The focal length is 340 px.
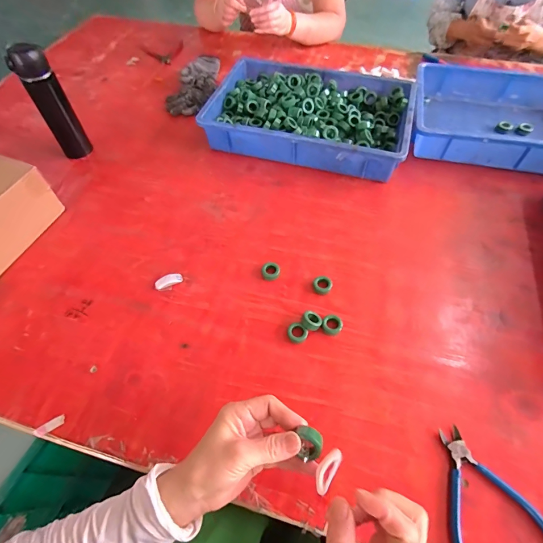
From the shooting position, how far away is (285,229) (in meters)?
0.63

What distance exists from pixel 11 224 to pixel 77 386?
0.31 metres

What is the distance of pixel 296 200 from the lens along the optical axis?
67.7cm

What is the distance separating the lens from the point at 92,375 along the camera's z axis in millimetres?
488

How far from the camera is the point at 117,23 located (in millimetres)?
1089

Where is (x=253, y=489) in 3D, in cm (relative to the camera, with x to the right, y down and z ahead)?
(-2.2, 26.3, 40.6)

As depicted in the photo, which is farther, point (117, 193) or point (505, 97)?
point (505, 97)

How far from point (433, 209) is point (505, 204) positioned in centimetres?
14.4

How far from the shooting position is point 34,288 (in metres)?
0.56

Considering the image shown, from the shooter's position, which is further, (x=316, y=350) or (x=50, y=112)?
(x=50, y=112)

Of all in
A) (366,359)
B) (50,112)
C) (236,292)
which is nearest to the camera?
(366,359)

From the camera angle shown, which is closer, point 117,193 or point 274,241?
point 274,241

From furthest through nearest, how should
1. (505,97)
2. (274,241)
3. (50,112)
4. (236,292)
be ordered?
(505,97) → (50,112) → (274,241) → (236,292)

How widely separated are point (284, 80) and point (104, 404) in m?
0.74

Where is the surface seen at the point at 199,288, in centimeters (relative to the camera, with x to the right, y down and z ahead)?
(-12.0, 2.9, 56.3)

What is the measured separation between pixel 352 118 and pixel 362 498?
68.5cm

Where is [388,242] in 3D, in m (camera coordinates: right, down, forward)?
(0.213, -0.052, 0.610)

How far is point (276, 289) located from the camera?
557mm

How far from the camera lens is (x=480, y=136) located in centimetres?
66.5

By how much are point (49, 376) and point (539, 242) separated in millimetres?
828

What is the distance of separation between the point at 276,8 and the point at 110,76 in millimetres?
497

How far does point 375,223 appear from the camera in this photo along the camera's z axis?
0.64m

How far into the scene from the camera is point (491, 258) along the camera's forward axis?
582mm
